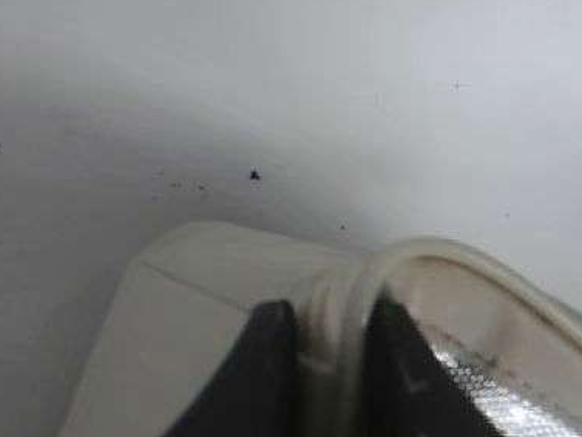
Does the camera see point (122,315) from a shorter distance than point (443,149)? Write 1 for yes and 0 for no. 1
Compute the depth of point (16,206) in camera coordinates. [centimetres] 24.5
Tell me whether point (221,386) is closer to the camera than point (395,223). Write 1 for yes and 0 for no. 1
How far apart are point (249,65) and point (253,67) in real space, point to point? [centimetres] 0.2
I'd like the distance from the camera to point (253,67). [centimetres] 27.2
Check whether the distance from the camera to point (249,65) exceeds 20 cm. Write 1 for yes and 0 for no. 1
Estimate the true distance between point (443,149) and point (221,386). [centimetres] 21.9
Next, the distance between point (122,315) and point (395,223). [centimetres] 10.5
